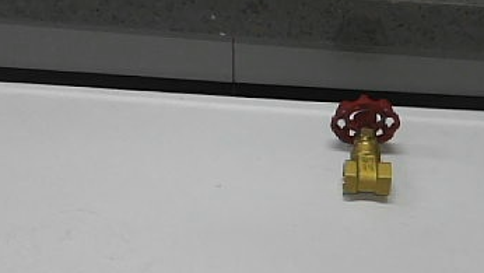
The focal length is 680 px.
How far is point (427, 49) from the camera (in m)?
0.55
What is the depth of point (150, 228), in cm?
45.9
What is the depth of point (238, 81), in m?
0.58
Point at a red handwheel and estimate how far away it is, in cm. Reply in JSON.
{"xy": [365, 112], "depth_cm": 51.1}
